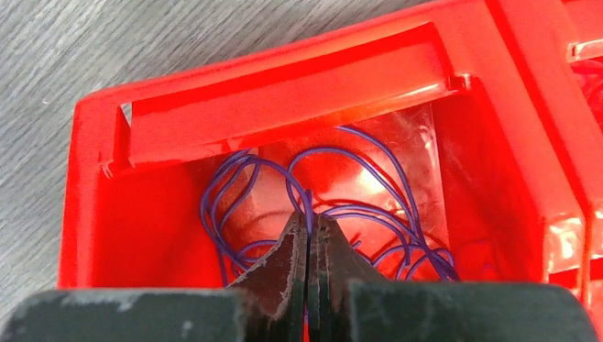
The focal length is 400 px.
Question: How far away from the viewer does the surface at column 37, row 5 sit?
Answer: Roughly 0.136 metres.

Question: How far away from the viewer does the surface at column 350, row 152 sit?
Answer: Roughly 0.154 metres.

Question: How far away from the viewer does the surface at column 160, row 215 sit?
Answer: Roughly 0.130 metres.

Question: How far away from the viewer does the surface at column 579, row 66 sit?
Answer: Roughly 0.137 metres.

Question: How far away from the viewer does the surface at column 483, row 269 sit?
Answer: Roughly 0.123 metres.

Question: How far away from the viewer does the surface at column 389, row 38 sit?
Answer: Roughly 0.104 metres.

